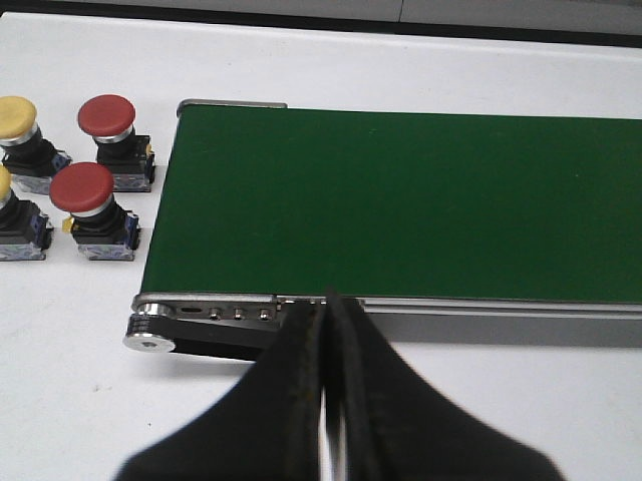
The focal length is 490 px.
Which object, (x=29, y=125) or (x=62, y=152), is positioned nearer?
(x=29, y=125)

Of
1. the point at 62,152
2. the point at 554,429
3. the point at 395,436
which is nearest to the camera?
the point at 395,436

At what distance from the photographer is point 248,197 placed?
31.8cm

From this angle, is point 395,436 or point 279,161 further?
point 279,161

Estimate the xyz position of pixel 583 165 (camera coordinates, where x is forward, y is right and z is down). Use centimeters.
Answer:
(34.6, 18.2, -3.7)

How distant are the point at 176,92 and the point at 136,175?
0.118m

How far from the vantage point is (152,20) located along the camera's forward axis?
52.0 cm

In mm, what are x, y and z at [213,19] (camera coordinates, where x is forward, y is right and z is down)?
(525, -115, -211)

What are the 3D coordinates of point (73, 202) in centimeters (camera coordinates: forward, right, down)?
(30.1, -15.1, -0.9)

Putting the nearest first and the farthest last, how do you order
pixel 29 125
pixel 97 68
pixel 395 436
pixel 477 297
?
pixel 395 436
pixel 477 297
pixel 29 125
pixel 97 68

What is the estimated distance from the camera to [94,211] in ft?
1.021

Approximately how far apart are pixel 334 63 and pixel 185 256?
0.944 ft

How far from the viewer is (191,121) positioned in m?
0.351

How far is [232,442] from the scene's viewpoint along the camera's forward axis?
6.0 centimetres

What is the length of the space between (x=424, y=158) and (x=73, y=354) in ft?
0.882

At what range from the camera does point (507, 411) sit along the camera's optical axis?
1.051 ft

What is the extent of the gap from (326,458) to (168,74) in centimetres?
39.2

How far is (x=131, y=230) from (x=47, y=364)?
10.0cm

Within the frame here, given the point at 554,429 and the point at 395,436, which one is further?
the point at 554,429

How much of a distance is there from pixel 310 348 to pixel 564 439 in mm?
295

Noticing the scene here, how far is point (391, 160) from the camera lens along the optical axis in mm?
341

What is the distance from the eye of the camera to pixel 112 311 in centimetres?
34.2

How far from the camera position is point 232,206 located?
0.314 meters
